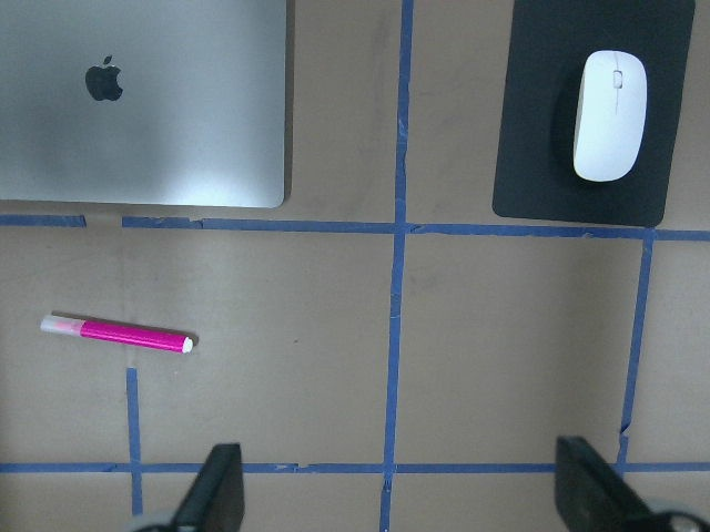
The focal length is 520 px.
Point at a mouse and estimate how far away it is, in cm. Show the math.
Location: (607, 114)
Edge pixels: (603, 181), (619, 51)
Size in the image = √((619 − 603)² + (181 − 51)²) = 131 px
Real size ≈ 11.4 cm
Depth = focal length × real size / size in the image = 520 × 11.4 / 131 = 45.3 cm
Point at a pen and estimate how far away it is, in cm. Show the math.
Location: (117, 331)
Edge pixels: (41, 322), (192, 345)
Size in the image = √((192 − 41)² + (345 − 322)²) = 153 px
Real size ≈ 13.8 cm
Depth = focal length × real size / size in the image = 520 × 13.8 / 153 = 46.9 cm
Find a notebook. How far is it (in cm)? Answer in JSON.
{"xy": [144, 110], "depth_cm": 43.8}
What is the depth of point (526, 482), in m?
0.522
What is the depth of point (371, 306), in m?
0.485
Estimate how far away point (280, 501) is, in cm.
51.1
